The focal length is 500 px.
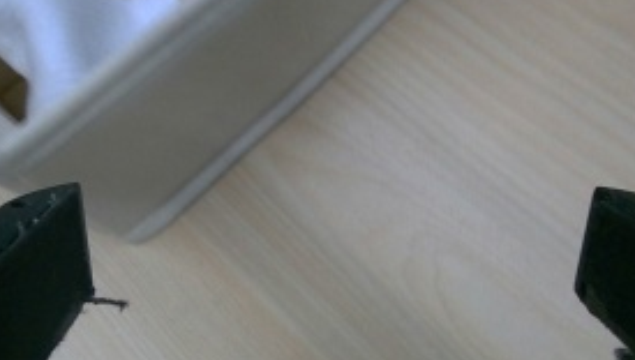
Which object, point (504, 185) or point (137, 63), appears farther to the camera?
point (504, 185)

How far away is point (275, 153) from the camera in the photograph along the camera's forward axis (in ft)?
0.780

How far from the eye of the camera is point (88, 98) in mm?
136

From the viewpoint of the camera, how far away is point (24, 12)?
0.174 meters

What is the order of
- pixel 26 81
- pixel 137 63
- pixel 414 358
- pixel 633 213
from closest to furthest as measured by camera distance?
pixel 633 213
pixel 137 63
pixel 414 358
pixel 26 81

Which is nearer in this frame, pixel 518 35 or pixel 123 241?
pixel 123 241

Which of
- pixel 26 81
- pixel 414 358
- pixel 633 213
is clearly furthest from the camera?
pixel 26 81

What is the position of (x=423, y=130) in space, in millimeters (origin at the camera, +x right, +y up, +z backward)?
(50, 24, -243)

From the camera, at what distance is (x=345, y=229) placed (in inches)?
8.96

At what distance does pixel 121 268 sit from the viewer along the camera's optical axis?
0.219 meters

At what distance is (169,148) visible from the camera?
0.187m

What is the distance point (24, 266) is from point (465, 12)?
0.249 m

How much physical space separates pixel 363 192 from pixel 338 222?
0.019 metres

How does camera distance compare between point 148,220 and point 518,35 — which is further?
point 518,35

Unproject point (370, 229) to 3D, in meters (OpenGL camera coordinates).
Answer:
(0.023, -0.022, -0.228)

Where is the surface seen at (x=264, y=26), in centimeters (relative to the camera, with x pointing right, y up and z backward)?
(-1.9, 5.6, -18.0)

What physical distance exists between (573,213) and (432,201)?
63mm

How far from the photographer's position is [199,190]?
0.225m

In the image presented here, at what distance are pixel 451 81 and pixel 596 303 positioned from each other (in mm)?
181

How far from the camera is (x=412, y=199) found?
0.764 ft

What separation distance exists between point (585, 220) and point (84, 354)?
22.7 centimetres

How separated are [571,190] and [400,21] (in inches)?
4.56

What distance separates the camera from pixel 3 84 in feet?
0.745
